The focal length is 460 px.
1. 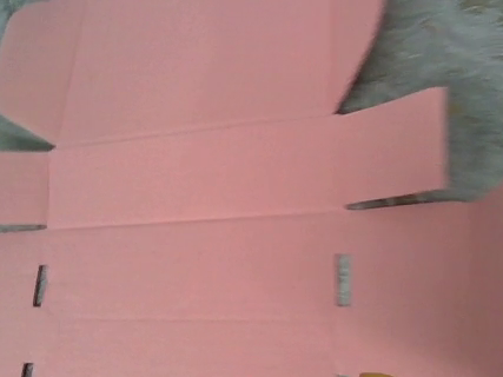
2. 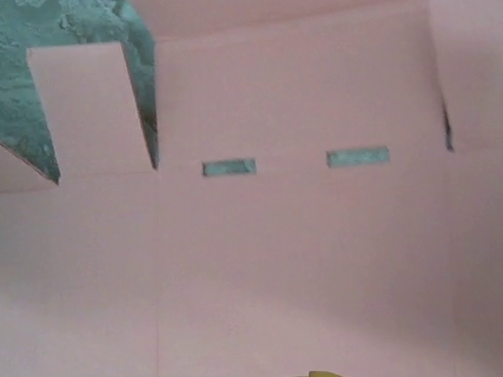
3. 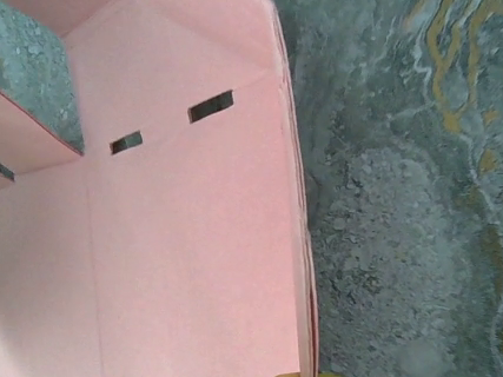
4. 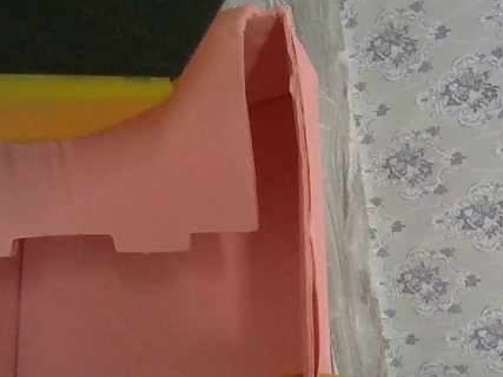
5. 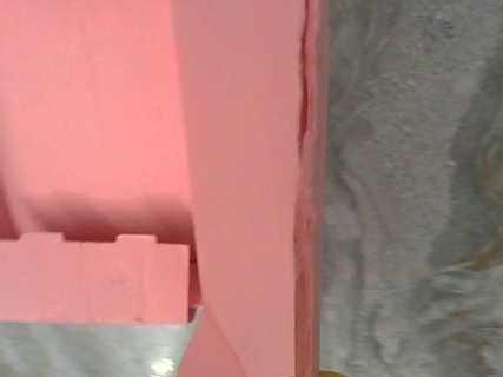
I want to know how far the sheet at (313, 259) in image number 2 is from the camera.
I'd say 14.9 centimeters.

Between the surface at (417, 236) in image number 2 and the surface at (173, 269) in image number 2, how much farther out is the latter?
Roughly 2.9 centimeters.

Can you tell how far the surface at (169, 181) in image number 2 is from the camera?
About 17.2 centimeters from the camera.

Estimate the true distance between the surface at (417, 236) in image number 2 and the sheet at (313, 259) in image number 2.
~3.4 centimeters

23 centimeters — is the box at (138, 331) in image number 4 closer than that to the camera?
Yes.

